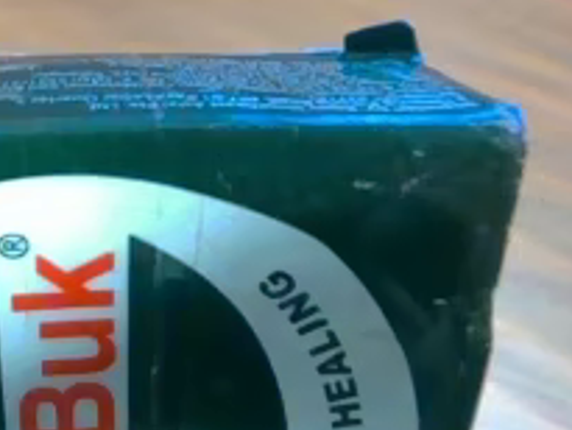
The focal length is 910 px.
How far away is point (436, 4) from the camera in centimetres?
22.1

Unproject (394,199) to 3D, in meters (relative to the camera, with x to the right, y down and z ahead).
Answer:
(0.007, -0.001, 0.067)

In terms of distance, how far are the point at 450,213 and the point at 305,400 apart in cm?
1.7

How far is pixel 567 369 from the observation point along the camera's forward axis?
0.222m

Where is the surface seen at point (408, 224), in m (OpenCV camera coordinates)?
(0.008, 0.001, 0.068)

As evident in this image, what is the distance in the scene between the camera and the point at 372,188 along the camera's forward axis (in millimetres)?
66

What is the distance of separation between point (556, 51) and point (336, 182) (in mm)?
162

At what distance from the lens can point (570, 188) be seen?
0.217 metres

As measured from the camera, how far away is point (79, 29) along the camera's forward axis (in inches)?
9.97

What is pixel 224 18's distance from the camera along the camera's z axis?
239mm

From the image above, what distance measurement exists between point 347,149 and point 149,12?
7.56 inches

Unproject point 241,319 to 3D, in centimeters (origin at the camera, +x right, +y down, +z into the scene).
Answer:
(-0.3, 0.8, 6.7)

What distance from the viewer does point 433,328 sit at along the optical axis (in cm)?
7.1

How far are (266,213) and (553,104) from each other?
16.3cm

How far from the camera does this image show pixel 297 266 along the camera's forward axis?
0.067m

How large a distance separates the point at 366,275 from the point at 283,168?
1.0 centimetres

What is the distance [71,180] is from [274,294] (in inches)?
0.67

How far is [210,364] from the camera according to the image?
0.222 feet
